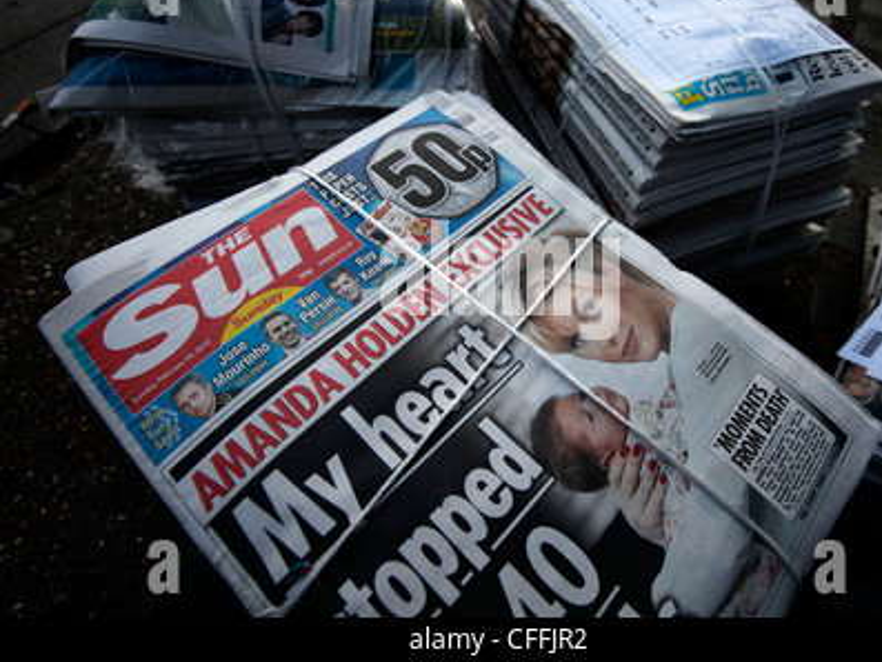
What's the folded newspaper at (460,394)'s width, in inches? I'd say 10.1 inches.
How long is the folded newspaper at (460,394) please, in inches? Around 16.5 inches long.
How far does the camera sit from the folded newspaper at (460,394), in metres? Roughly 0.353 metres from the viewpoint.
